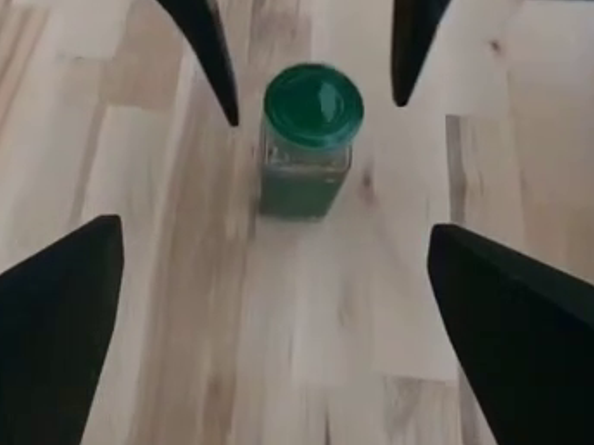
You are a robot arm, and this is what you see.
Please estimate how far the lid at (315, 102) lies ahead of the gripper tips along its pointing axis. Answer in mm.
Roughly 143 mm.

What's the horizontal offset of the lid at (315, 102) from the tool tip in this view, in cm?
Roughly 2.8 cm right.

